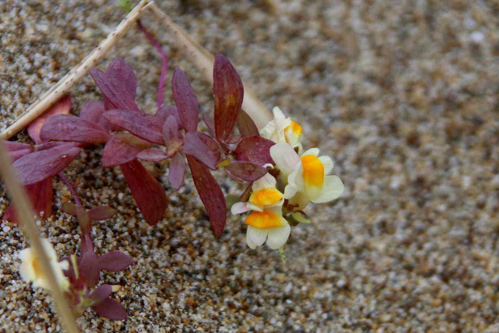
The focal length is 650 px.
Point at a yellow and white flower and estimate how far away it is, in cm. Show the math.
Pixel: (264, 214)
Endpoints: (260, 178), (272, 249)
Size in the image = sqrt((272 - 260)^2 + (249 - 178)^2) = 72 px
Real size ≈ 1.2 cm
Distance = focal length * real size / size in the image = 650 * 1.2 / 72 = 10.8 cm
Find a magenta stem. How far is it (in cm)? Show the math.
Pixel: (163, 61)
Endpoints: (139, 20), (160, 106)
Size in the image = sqrt((160 - 139)^2 + (106 - 20)^2) = 89 px
Real size ≈ 2.0 cm
Distance = focal length * real size / size in the image = 650 * 2.0 / 89 = 14.6 cm
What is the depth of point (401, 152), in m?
0.160
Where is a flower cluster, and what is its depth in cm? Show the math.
Pixel: (289, 188)
Endpoints: (254, 248), (300, 127)
Size in the image = sqrt((300 - 254)^2 + (248 - 127)^2) = 129 px
Real size ≈ 2.2 cm
Distance = focal length * real size / size in the image = 650 * 2.2 / 129 = 11.1 cm
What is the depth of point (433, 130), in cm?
16.2
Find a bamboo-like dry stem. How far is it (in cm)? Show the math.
Pixel: (207, 65)
Endpoints: (149, 6), (267, 121)
Size in the image = sqrt((267 - 149)^2 + (121 - 6)^2) = 165 px
Real size ≈ 3.7 cm
Distance = focal length * real size / size in the image = 650 * 3.7 / 165 = 14.6 cm
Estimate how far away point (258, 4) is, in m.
0.173
